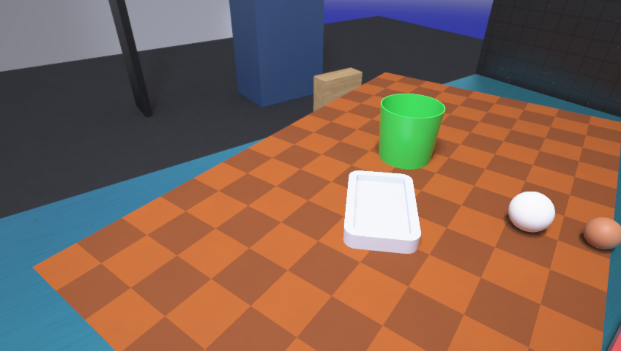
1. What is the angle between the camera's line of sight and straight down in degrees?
57
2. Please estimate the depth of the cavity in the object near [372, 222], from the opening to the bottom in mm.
8
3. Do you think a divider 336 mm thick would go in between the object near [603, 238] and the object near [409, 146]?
no
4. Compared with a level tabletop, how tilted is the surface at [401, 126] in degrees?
86
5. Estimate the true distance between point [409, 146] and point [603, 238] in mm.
206
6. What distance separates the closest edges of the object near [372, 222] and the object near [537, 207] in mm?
90
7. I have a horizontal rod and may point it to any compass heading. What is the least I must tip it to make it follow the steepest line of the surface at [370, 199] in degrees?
0
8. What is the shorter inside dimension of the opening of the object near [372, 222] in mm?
54
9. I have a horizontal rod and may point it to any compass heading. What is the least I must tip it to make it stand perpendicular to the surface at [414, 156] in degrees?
4
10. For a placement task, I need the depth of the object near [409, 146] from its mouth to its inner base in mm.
70
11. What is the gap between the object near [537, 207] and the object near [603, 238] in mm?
28
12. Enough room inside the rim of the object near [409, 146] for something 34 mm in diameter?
yes
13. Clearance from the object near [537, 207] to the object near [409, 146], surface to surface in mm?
115
